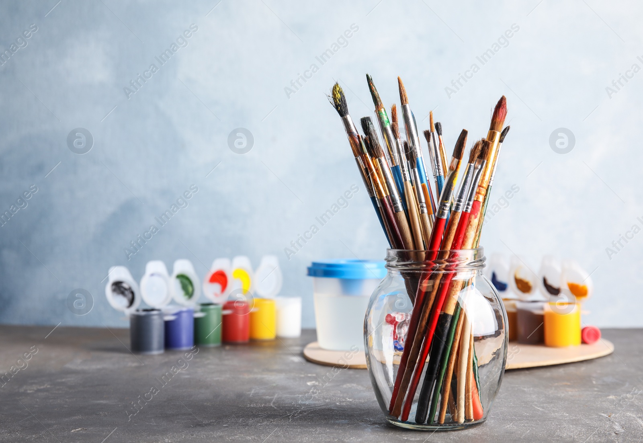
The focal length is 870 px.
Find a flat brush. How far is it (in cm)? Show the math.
Position in the image: (355, 147)
Opposite edges: (334, 85), (389, 245)
Apparent size = √((389 - 334)² + (245 - 85)²) = 169 px
Actual size ≈ 10.8 cm
Depth = focal length × actual size / apparent size = 870 × 10.8 / 169 = 55.6 cm
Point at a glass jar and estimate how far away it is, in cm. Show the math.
Position in the image: (436, 339)
Opposite edges: (435, 251), (436, 427)
Apparent size = √((436 - 435)² + (427 - 251)²) = 176 px
Actual size ≈ 10.9 cm
Depth = focal length × actual size / apparent size = 870 × 10.9 / 176 = 53.9 cm
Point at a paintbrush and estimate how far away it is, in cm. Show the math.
Position in the image: (448, 243)
Opposite edges: (421, 421), (477, 141)
Apparent size = √((477 - 421)² + (421 - 141)²) = 286 px
Actual size ≈ 17.5 cm
Depth = focal length × actual size / apparent size = 870 × 17.5 / 286 = 53.2 cm
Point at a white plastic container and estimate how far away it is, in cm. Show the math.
Position in the image: (343, 300)
Opposite edges: (334, 349), (351, 259)
Apparent size = √((351 - 334)² + (349 - 259)²) = 92 px
Actual size ≈ 8.4 cm
Depth = focal length × actual size / apparent size = 870 × 8.4 / 92 = 79.4 cm
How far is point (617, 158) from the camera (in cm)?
101.0
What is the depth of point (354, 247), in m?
1.029
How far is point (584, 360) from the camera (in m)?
0.764
